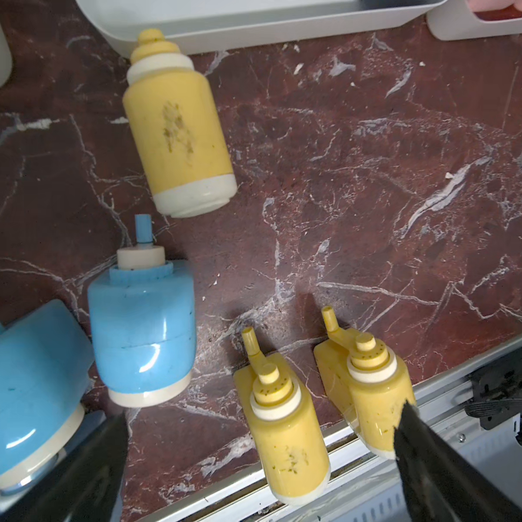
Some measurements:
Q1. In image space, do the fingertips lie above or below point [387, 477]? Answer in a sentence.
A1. In the camera image, the fingertips are above point [387, 477].

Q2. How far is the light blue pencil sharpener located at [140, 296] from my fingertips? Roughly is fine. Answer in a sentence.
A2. Distance from the claw tips to the light blue pencil sharpener located at [140, 296] is estimated at 3 inches.

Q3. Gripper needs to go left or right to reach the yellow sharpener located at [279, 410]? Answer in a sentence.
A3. To grasp the yellow sharpener located at [279, 410], the jaws have to slide right.

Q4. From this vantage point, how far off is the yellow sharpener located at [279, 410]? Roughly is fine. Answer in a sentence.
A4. The range from the camera to the yellow sharpener located at [279, 410] is 7 inches.

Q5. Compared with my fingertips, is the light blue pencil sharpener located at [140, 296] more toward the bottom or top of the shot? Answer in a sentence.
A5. The light blue pencil sharpener located at [140, 296] is nearer the top of the shot than the fingertips.

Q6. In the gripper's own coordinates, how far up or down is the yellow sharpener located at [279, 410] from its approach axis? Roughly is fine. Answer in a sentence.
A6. The up/down offset of the yellow sharpener located at [279, 410] from the tool axis, in the gripper's own frame, is 3 inches down.

